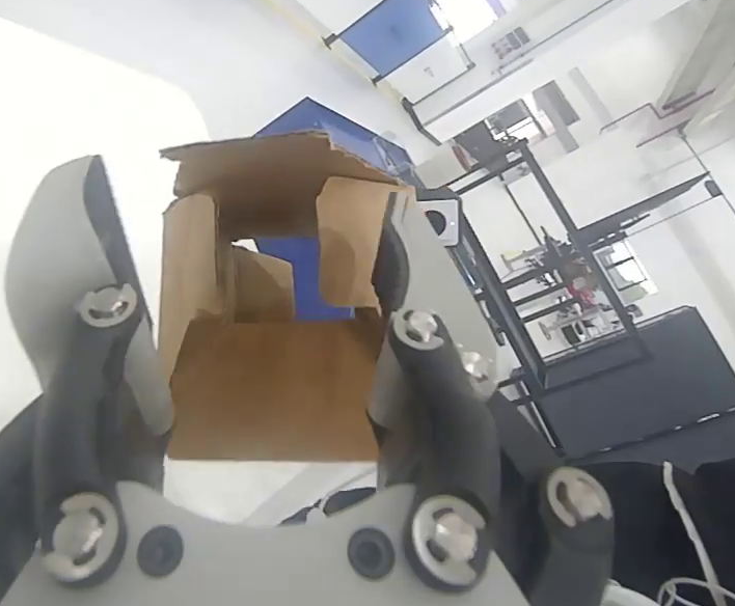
**Which one's nearer, the point at (652, 127) or the point at (108, 73)? Reply in plain English.**
The point at (108, 73) is closer to the camera.

**Which is nearest the camera out of the point at (586, 35) and the point at (660, 156)? Reply in plain English.**
The point at (586, 35) sits closer.

**distance camera the point at (60, 513)
Reply in plain English.**
It's about 6 cm away.

